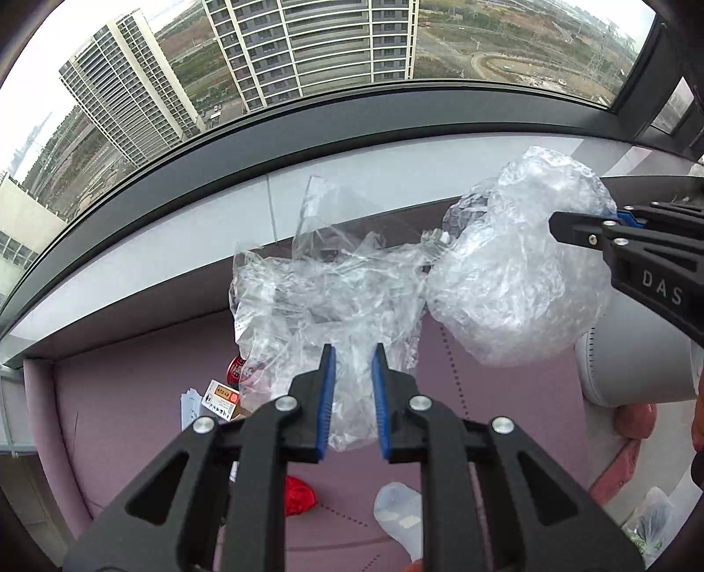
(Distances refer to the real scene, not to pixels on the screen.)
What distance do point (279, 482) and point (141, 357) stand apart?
550 mm

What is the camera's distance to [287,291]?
159 mm

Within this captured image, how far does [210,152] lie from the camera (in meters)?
0.302

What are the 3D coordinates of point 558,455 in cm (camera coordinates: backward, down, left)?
(-32.6, 31.9, -38.7)

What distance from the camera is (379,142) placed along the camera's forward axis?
310 mm

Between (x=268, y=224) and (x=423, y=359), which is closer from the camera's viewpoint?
(x=268, y=224)

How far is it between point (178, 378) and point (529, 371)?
24.45 inches

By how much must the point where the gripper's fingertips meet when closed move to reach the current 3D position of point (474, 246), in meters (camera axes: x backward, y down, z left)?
(-0.004, -0.056, -0.065)

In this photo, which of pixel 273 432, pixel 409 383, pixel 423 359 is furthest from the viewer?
pixel 423 359

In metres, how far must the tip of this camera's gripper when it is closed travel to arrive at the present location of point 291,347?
0.041

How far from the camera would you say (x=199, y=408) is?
0.346m

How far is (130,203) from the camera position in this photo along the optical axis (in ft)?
0.965

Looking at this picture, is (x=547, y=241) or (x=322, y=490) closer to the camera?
(x=547, y=241)

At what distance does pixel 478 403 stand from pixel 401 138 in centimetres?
40.7

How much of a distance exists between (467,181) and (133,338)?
65.2 centimetres

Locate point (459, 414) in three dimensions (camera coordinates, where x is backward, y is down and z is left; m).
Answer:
(-0.369, 0.200, -0.166)

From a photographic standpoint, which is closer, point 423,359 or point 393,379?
point 393,379

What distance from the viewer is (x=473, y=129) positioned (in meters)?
0.314

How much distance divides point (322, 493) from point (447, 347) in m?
0.312

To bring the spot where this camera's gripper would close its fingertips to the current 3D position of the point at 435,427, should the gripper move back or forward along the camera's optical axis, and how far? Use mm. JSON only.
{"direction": "back", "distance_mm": 65}

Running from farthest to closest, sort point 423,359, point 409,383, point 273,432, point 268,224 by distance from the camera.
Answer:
point 423,359, point 268,224, point 409,383, point 273,432

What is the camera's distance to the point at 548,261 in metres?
0.116

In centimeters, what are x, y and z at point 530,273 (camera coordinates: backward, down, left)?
(-12.1, -0.7, -9.3)

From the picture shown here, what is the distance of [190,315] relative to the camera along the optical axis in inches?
15.93

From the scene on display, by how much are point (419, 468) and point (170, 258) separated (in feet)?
1.530

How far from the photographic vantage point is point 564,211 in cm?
10.5

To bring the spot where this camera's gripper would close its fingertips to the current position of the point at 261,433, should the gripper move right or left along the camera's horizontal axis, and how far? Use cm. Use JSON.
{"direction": "left", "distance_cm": 2.5}
